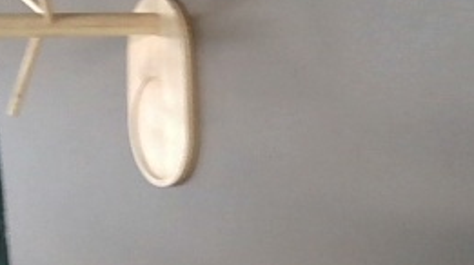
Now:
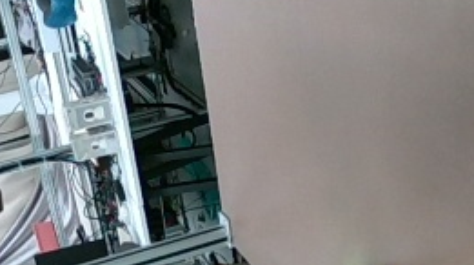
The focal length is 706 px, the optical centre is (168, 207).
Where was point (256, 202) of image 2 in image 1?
out of view
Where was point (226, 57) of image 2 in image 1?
out of view
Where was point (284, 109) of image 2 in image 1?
out of view
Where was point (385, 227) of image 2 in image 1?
out of view
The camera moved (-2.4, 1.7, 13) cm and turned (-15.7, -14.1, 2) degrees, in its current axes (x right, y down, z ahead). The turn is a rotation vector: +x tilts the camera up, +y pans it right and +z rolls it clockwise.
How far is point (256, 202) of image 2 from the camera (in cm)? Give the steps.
In image 1: out of view, so can't triangulate
Depth by eye ≈ 131.5 cm
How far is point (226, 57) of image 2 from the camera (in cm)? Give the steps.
In image 1: out of view, so can't triangulate
Depth by eye ≈ 126.2 cm
